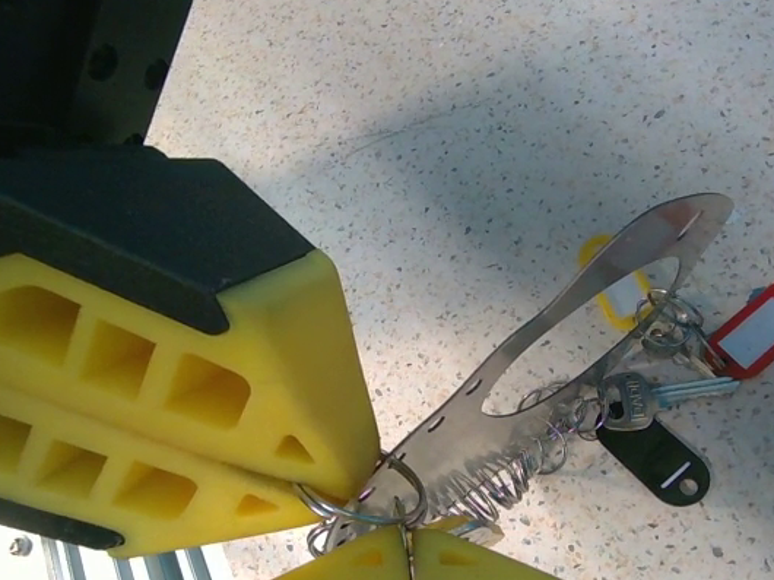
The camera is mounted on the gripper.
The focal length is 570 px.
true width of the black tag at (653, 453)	2.2 centimeters.
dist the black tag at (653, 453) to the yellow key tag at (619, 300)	6.8 centimeters.
